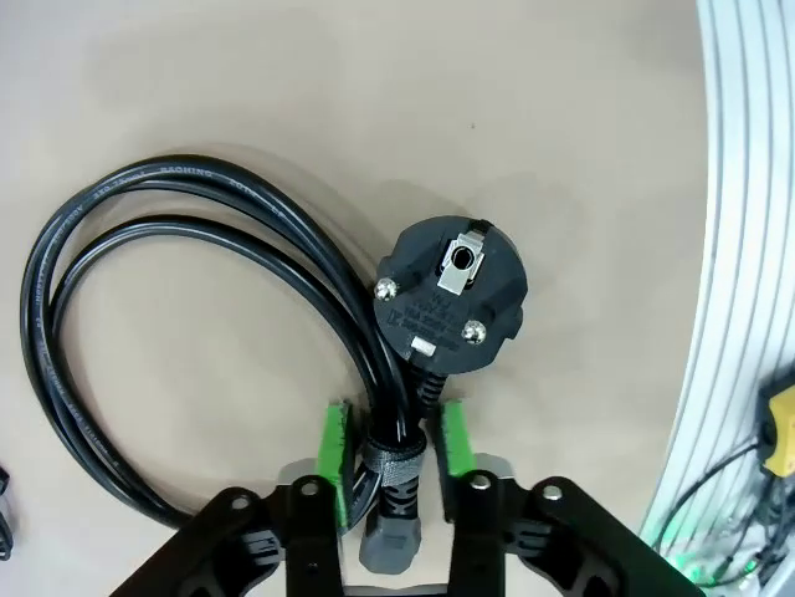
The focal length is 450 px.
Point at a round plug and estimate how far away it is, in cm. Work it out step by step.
Pixel: (454, 295)
Opposite edges: (436, 374), (462, 217)
Span in pixels = sqrt((462 - 436)^2 + (374 - 217)^2) = 159 px
Actual span ≈ 3.8 cm
Distance = focal length * actual span / span in pixels = 450 * 3.8 / 159 = 10.8 cm
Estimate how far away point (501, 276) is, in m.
0.100
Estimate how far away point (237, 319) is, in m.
0.141
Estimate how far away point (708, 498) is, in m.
0.379
